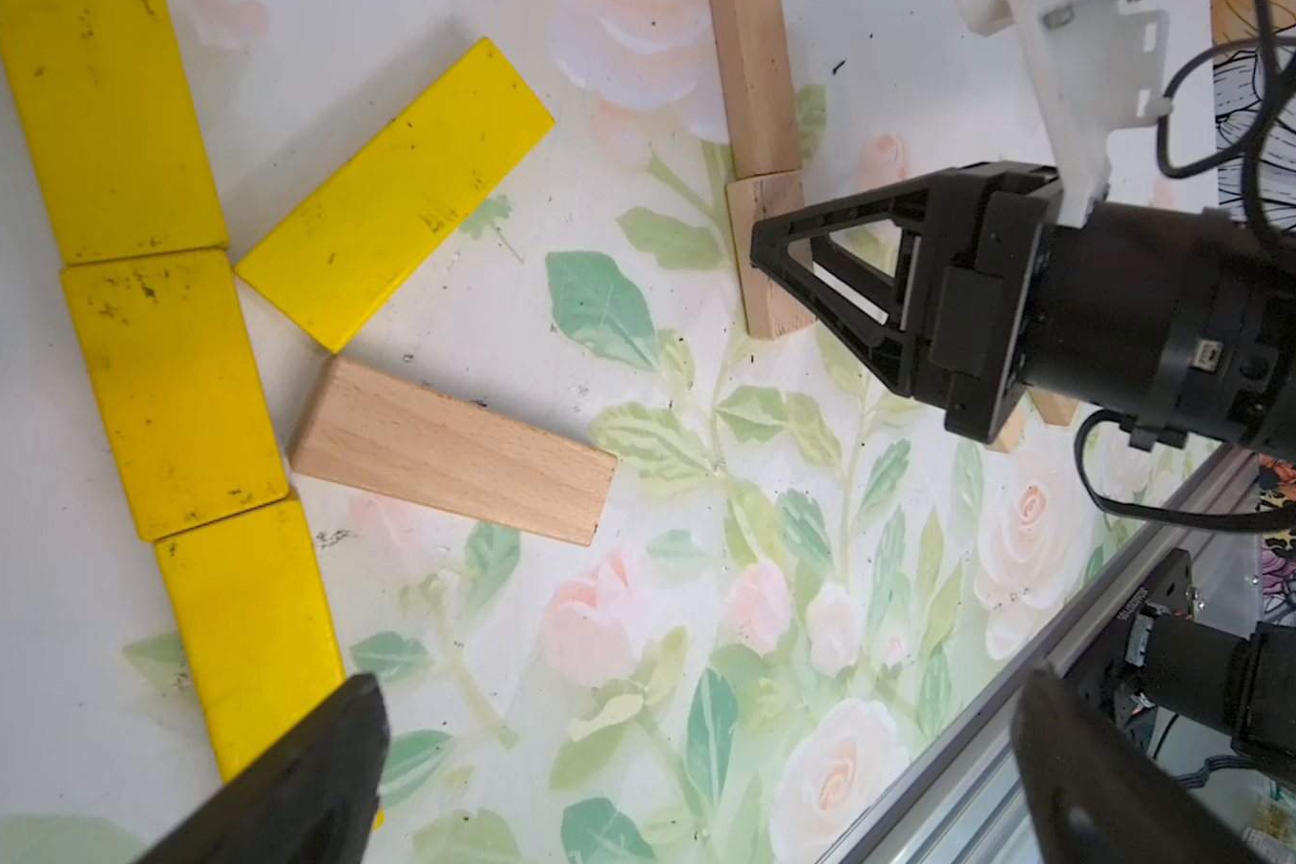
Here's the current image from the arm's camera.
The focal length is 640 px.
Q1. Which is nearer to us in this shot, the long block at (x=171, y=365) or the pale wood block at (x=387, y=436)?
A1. The long block.

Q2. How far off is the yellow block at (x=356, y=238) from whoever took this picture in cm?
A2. Approx. 16.8 cm.

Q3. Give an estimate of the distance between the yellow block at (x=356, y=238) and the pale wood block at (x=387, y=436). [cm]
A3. Approx. 5.0 cm.

